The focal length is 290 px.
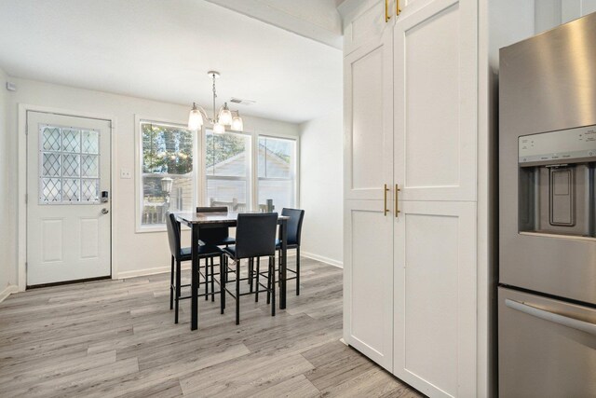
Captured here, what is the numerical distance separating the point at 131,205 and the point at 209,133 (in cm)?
159

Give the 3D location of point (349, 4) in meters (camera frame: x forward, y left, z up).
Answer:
(2.01, -0.36, 1.35)

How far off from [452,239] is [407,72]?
95 centimetres

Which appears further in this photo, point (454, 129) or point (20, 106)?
point (20, 106)

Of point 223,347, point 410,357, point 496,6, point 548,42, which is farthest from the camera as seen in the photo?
point 223,347

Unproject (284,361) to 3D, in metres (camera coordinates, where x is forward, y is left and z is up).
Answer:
(2.01, 0.09, -1.12)

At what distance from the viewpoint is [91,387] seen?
68.7 inches

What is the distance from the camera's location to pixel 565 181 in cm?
110

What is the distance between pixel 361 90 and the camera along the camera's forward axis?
1.98 m

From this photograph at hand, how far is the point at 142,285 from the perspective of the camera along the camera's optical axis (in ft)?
12.1

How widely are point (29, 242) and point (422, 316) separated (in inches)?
172

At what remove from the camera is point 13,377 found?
183 centimetres

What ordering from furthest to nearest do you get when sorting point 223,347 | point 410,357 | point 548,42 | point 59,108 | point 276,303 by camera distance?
point 59,108
point 276,303
point 223,347
point 410,357
point 548,42

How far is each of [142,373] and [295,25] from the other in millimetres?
2525

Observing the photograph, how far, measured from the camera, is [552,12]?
62.7 inches

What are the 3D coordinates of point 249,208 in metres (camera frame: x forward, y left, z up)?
(5.08, 0.86, -0.16)

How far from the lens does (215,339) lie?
7.53 ft

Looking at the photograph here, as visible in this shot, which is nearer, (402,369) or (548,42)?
(548,42)

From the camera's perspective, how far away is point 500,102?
1.26m

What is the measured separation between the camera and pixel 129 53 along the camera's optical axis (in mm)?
2814

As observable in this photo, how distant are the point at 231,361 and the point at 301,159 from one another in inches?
161

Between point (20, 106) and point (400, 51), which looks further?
point (20, 106)

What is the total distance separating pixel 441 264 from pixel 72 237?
4284mm
